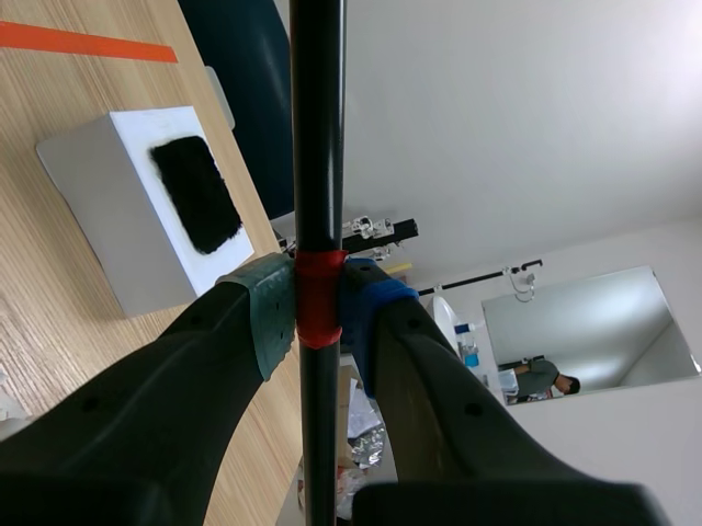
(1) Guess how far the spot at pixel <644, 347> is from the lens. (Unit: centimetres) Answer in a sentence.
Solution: The range from the camera to the spot at pixel <644, 347> is 266.0 centimetres.
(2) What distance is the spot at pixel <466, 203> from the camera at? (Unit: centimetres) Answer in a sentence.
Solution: Measured from the camera, the spot at pixel <466, 203> is 213.2 centimetres away.
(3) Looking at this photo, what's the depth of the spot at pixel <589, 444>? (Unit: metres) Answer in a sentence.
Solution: The estimated depth of the spot at pixel <589, 444> from the camera is 2.012 metres.
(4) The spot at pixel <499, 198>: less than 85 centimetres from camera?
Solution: no
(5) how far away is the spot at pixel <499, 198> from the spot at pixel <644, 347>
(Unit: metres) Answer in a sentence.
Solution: A straight line from the spot at pixel <644, 347> to the spot at pixel <499, 198> would be 1.488 metres long.
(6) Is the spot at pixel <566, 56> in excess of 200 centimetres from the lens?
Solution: no
